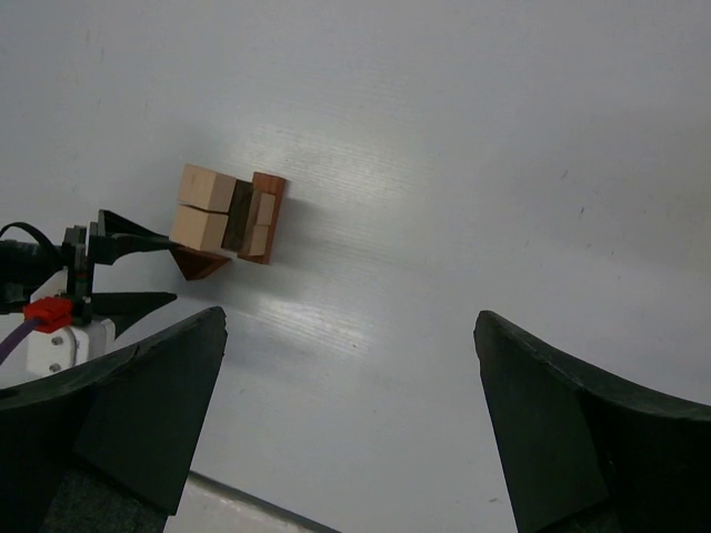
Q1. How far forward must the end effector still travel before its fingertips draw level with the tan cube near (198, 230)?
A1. roughly 15.3 centimetres

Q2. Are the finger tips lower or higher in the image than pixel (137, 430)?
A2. higher

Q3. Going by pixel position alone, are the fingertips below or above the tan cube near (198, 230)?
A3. below

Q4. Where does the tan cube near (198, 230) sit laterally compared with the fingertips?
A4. 12.4 centimetres to the left

